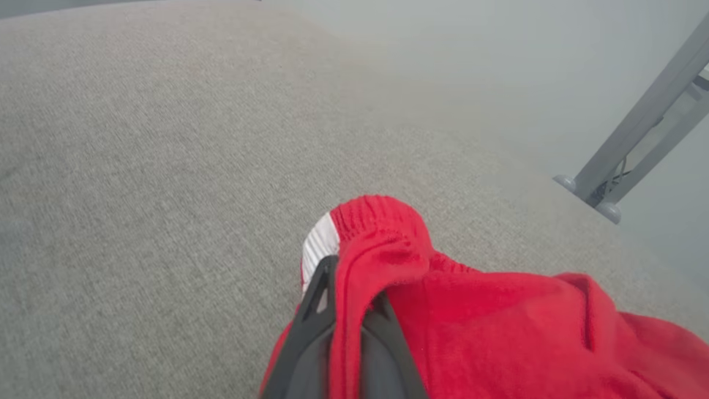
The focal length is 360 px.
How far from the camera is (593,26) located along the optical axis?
1.632 feet

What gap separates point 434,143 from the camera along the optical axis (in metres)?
0.321

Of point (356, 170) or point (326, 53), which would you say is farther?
point (326, 53)

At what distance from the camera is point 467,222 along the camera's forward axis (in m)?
0.248

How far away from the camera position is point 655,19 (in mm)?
448

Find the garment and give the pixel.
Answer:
(530, 350)

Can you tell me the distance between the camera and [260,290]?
0.585 feet

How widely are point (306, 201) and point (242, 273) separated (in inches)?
2.54

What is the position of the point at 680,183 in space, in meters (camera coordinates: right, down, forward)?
(0.427, -0.021, 0.481)

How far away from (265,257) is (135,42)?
0.282 m

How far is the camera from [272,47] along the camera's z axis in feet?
1.270

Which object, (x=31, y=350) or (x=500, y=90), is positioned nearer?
(x=31, y=350)

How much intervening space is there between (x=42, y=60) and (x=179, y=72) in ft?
0.370

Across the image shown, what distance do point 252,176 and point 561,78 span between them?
1.652ft

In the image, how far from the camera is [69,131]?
0.781 ft

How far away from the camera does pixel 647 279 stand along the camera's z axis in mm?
259

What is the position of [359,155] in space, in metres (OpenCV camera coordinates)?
(0.003, -0.032, 0.276)

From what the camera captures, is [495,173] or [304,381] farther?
[495,173]
